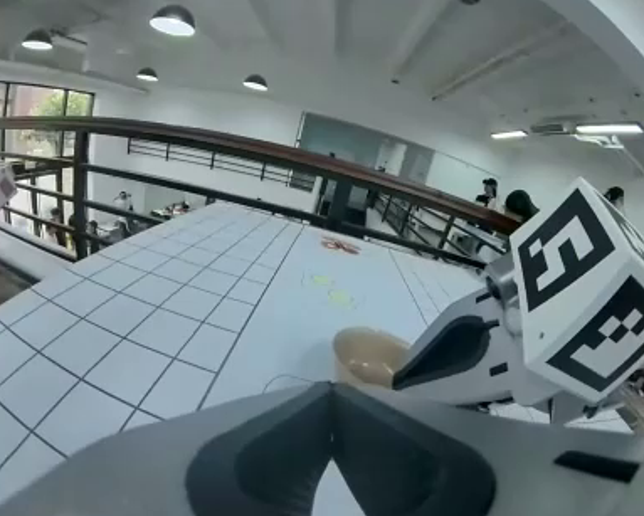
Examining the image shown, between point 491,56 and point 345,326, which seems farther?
point 491,56

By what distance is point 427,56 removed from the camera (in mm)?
3784

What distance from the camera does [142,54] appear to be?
4.102 m

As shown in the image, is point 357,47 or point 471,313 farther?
point 357,47

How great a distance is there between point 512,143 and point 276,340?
7.927 meters

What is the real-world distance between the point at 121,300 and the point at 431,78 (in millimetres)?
6393

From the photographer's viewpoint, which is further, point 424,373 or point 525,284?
point 424,373

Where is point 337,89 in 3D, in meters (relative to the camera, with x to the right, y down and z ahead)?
(0.324, -4.016, 5.368)

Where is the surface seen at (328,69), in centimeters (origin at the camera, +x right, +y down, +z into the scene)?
(11.1, -438.9, 508.5)

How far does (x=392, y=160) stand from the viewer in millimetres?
6289

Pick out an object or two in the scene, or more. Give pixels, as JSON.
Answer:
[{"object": "bowl", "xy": [370, 355]}]

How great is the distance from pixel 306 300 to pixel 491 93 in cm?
596.9

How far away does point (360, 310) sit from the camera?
1.425 ft

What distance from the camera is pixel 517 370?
11.2 centimetres

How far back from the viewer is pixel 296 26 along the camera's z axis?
3.861 metres

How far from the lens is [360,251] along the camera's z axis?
742mm

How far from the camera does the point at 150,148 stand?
6170mm

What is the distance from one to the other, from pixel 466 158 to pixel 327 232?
6.768m
